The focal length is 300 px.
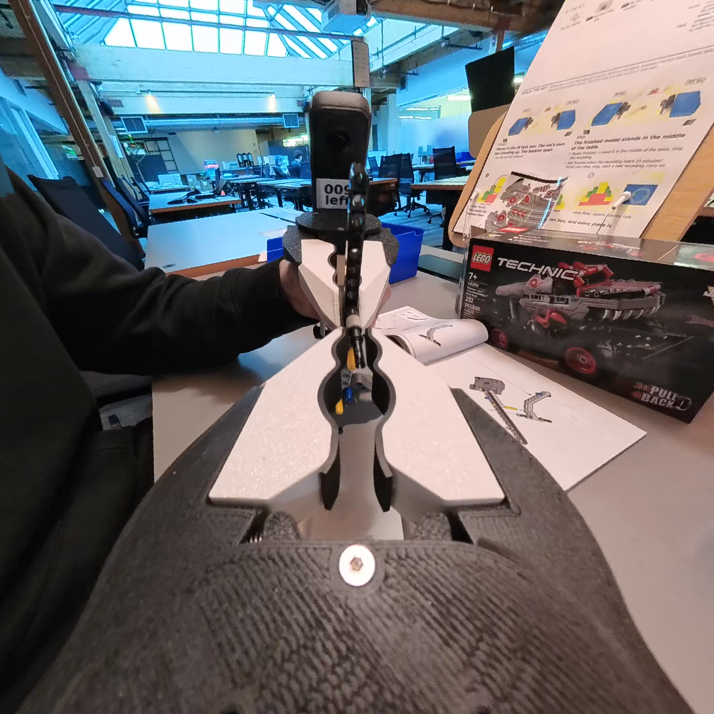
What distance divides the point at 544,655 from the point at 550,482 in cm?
3.4

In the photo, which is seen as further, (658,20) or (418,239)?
(418,239)

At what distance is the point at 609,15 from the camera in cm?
41.5

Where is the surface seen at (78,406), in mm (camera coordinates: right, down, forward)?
(-265, 47, 286)

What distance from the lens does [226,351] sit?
390 millimetres

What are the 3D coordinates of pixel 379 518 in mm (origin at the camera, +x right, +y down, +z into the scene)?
(18, 126, 232)

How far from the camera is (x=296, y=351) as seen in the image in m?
0.452

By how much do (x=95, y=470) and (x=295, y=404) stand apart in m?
0.332

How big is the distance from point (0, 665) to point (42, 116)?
749.3 centimetres

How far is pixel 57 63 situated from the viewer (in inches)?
135.01

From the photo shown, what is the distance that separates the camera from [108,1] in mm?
4092

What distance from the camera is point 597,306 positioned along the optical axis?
310mm

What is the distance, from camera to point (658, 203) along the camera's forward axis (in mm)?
347

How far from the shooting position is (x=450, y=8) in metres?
4.969

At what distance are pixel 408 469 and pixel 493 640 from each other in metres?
0.032

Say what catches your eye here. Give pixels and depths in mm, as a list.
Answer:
- open booklet (436, 336): 394 mm
- printed instruction sheet (541, 433): 290 mm
- tilted instruction board (598, 135): 401 mm
- beam (354, 247): 146 mm

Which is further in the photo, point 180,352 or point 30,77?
point 30,77

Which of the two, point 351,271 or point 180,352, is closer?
point 351,271
